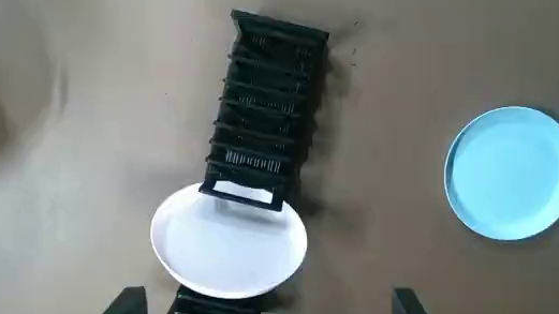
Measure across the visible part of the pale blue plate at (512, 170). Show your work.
Physical span ≈ 18.3 cm
Edges: (465, 127), (557, 219)
Apparent span = √((557 - 465)² + (219 - 127)²) = 130 px
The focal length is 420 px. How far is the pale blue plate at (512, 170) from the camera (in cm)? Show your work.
Distance = focal length · physical span / apparent span = 420 · 18.3 / 130 = 59.1 cm
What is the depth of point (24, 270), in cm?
59.5
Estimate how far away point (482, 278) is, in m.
0.598
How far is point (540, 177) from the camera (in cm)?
58.1
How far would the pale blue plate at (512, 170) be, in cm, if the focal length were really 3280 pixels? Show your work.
Distance = focal length · physical span / apparent span = 3280 · 18.3 / 130 = 461.7 cm
